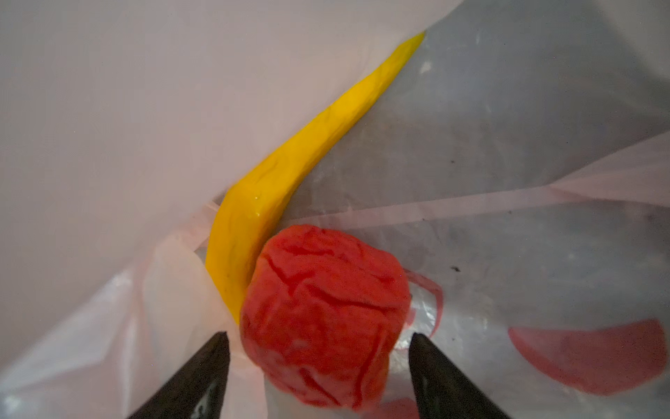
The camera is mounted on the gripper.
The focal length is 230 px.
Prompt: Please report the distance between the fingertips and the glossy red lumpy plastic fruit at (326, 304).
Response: 2.6 cm

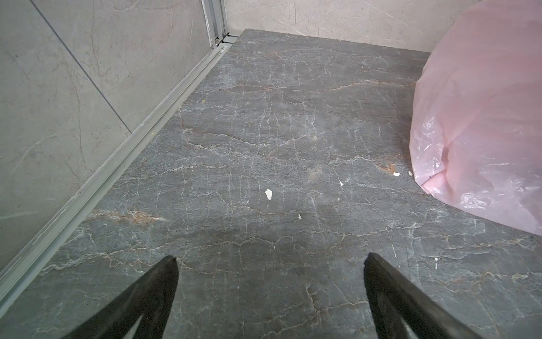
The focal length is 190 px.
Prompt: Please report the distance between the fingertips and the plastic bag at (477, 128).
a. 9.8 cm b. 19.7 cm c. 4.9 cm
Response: b. 19.7 cm

